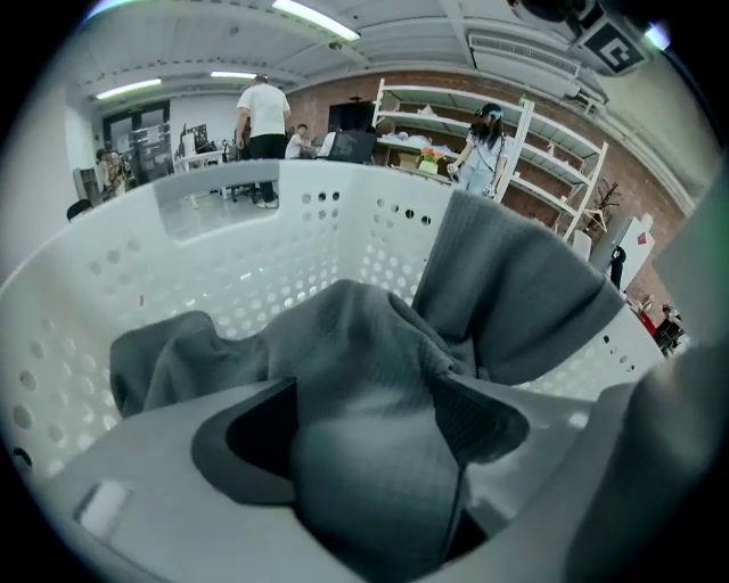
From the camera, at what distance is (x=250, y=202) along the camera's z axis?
6.420 ft

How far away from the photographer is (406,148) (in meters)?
2.144

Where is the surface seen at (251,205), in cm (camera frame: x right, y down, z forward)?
(-149.9, -114.7, 185.3)

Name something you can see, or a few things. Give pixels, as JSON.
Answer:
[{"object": "basket", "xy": [228, 238]}]

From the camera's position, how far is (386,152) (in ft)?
8.239

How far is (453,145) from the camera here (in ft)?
6.378

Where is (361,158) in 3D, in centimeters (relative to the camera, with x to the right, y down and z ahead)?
(-5.3, -151.8, 164.7)

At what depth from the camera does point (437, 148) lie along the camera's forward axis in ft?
5.804

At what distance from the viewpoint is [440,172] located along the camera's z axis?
7.055ft

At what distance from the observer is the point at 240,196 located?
208.3cm

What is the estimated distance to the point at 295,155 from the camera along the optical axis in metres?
2.651
